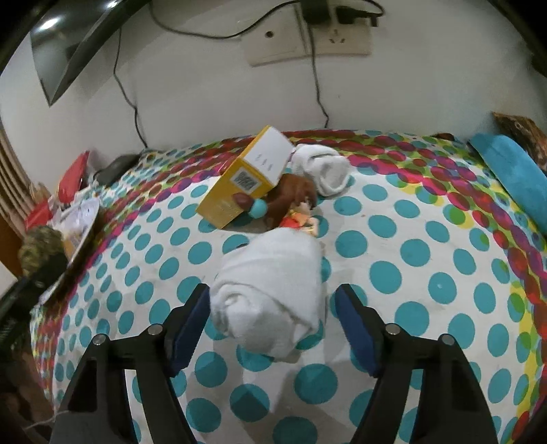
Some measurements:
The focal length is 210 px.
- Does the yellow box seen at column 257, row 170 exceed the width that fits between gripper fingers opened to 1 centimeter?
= Yes.
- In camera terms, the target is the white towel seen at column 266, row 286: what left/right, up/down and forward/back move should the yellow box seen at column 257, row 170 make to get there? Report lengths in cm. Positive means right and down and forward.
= (0.7, 6.0, -3.6)
